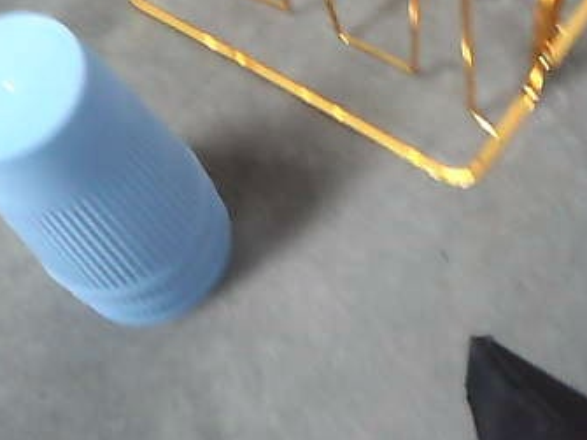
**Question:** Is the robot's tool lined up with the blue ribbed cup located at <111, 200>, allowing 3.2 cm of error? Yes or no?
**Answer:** No

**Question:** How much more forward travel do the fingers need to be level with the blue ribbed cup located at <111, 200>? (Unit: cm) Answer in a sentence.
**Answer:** To be level with the blue ribbed cup located at <111, 200>, the gripper must still advance 17 cm.

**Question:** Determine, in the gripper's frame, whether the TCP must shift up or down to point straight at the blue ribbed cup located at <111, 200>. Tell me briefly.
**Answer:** It's down in the gripper's frame.

